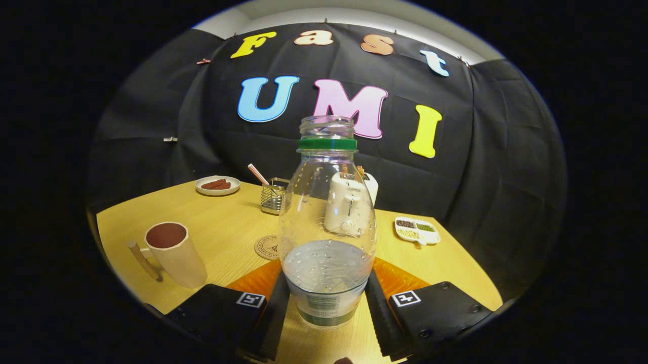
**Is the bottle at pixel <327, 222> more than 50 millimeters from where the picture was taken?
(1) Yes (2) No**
1

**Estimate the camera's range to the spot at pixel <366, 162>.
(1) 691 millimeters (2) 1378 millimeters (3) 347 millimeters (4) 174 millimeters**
1

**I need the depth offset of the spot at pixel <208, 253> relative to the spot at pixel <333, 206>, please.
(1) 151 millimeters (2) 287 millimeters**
1

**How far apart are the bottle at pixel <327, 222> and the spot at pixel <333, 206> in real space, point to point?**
10 millimeters

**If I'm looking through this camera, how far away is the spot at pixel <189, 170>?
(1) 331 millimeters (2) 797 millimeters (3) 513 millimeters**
2

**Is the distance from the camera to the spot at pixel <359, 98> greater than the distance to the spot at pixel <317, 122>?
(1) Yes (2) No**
1

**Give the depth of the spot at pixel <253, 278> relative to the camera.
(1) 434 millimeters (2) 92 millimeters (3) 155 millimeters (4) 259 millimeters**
2

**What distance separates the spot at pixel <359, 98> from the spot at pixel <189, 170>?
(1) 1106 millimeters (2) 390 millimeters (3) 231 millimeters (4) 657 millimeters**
1

